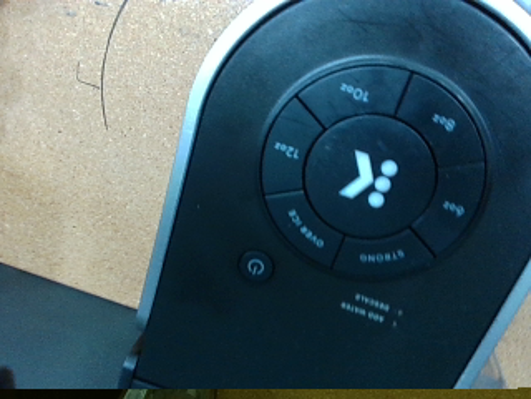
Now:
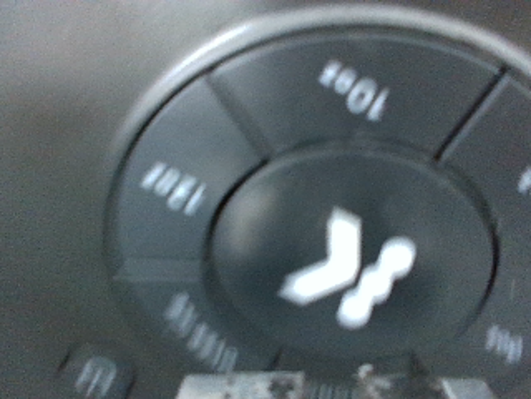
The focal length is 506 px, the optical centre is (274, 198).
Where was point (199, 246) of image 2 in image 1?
[300, 177]
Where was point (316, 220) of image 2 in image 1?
[348, 156]
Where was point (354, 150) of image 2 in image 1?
[360, 117]
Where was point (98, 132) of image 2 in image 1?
[254, 129]
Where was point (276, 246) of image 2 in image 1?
[334, 170]
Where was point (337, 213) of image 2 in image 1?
[357, 151]
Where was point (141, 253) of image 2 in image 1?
[274, 185]
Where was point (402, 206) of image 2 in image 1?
[387, 140]
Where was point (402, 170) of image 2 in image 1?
[382, 123]
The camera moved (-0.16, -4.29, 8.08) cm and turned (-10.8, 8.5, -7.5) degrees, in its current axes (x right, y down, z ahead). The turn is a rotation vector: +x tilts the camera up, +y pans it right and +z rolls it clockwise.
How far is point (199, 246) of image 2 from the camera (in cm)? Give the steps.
Match in image 1: (300, 177)
Lens distortion: small
With the camera's turn undone = (300, 177) rotated by (10.8, -8.5, 7.5) degrees = (233, 78)
Parallax in y = 78 - 246 = -168 px
Pixels from centre = 78 - 198 = -120 px
Depth = (focal length * move down - pixels from centre * move ahead) / parallax = (506 * (-4.29) - (-120) * 8.08) / (-168) = (-2170.74 - (-969.6)) / (-168) = -1201.14 / (-168) = 7.1 cm
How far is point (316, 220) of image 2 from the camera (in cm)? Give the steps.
Match in image 1: (348, 156)
Lens distortion: small
With the camera's turn undone = (348, 156) rotated by (10.8, -8.5, 7.5) degrees = (285, 64)
Parallax in y = 64 - 220 = -156 px
Pixels from centre = 64 - 198 = -134 px
Depth = (focal length * move down - pixels from centre * move ahead) / parallax = (506 * (-4.29) - (-134) * 8.08) / (-156) = (-2170.74 - (-1082.72)) / (-156) = -1088.02 / (-156) = 7.0 cm
